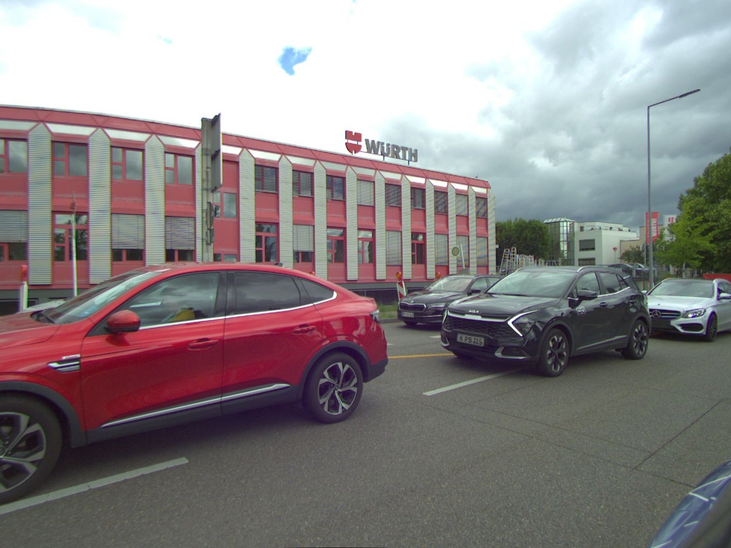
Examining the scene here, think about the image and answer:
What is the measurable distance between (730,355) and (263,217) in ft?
60.9

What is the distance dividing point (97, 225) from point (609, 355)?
18.6 meters

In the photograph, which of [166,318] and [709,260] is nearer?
[166,318]

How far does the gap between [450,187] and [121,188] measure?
20.3 metres

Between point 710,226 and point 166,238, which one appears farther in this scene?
point 710,226

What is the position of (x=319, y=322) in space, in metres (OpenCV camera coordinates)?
(-0.45, 0.45, 4.38)

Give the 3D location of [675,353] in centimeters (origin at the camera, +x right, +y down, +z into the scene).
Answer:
(587, 144, 899)

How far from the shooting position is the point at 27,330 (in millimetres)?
2984

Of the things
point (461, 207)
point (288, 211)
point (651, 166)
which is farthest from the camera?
point (461, 207)

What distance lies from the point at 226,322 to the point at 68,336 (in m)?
1.16

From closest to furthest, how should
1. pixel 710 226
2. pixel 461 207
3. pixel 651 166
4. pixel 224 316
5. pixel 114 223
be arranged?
pixel 224 316 < pixel 114 223 < pixel 651 166 < pixel 461 207 < pixel 710 226

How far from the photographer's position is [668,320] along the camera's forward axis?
36.7 feet

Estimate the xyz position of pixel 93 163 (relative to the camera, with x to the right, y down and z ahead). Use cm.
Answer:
(-1133, -445, 1826)

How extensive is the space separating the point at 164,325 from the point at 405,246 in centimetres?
2534

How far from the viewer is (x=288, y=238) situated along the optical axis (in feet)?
76.5

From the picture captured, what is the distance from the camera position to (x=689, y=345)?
10.1 meters

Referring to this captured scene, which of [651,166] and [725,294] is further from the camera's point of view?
[651,166]

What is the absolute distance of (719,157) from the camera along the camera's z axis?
3626 centimetres

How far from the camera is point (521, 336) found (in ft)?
21.6

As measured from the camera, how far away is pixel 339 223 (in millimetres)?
25323

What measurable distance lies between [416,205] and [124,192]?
56.2ft

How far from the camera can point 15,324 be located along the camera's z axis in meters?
3.14

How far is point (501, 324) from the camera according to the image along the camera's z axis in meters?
6.73
